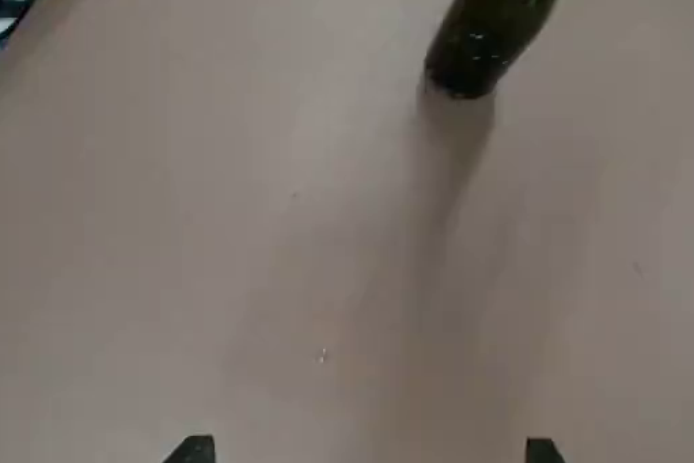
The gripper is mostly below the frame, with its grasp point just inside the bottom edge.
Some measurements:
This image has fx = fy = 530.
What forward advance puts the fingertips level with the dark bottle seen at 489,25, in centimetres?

34.8 centimetres.

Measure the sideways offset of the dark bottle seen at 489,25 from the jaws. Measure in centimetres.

Right: 8.1 centimetres.

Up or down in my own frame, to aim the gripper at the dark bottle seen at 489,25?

Up.

